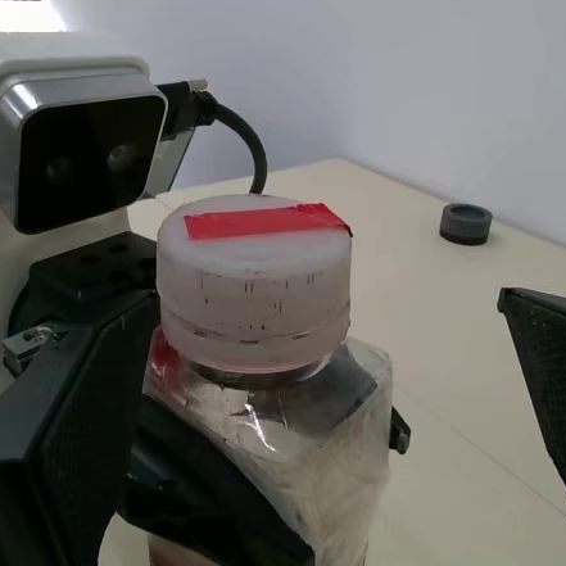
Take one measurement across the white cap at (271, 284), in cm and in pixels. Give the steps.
True size: about 3.8 cm
Edges: (157, 281), (349, 287)
Apparent size = sqrt((349 - 157)^2 + (287 - 281)^2) = 192 px
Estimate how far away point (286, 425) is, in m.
0.098
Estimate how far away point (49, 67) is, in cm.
12.0
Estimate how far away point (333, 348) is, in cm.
10.5
